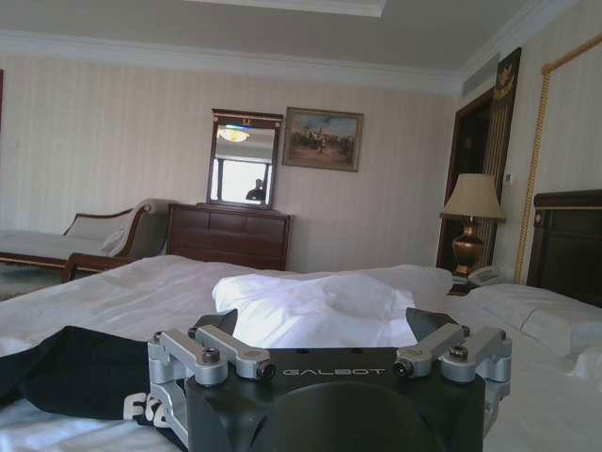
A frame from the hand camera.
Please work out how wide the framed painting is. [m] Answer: roughly 0.77 metres
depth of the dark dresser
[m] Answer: roughly 3.45 metres
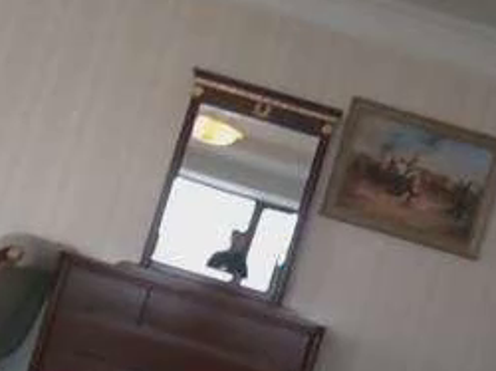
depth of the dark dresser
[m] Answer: roughly 3.23 metres
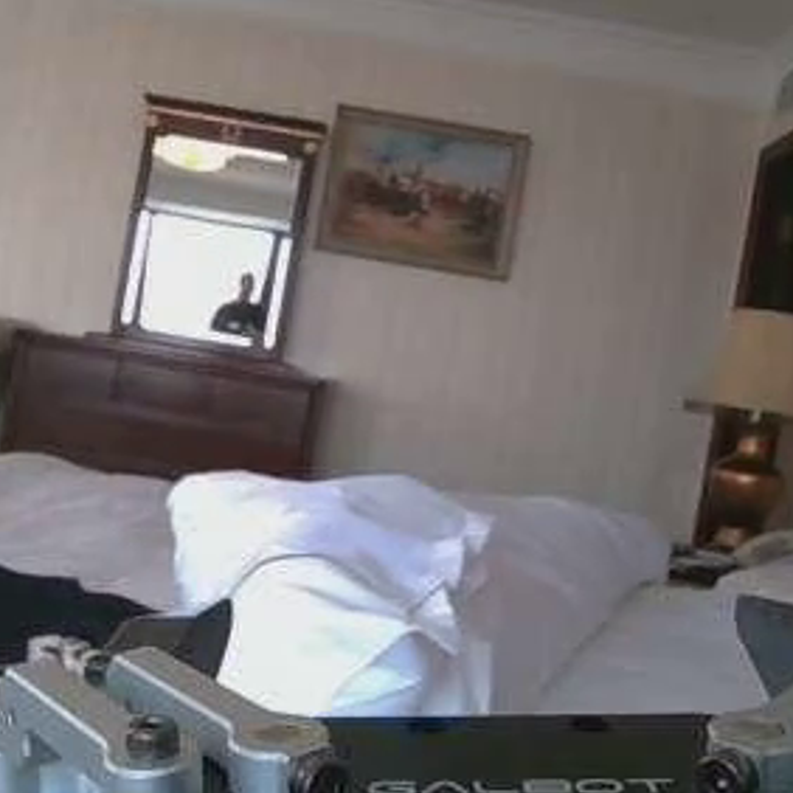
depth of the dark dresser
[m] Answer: roughly 3.99 metres
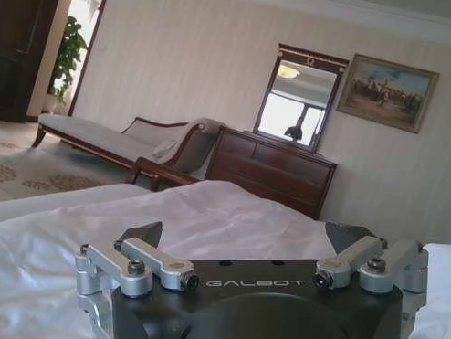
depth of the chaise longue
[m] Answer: roughly 3.31 metres
